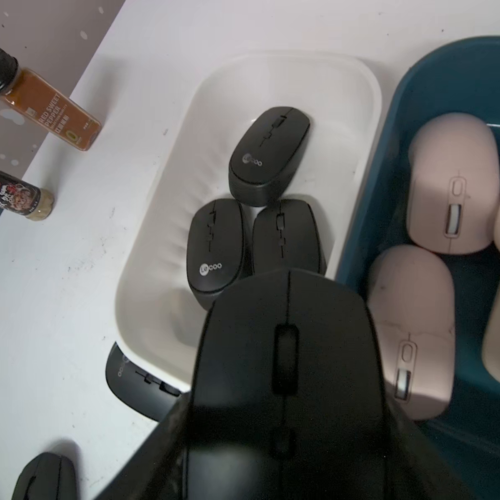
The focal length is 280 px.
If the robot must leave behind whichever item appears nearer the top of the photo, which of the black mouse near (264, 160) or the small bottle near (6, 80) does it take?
the black mouse
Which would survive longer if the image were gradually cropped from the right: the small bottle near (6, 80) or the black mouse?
the small bottle
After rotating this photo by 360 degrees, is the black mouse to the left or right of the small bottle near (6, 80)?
right
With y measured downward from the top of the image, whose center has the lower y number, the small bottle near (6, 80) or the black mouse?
the small bottle
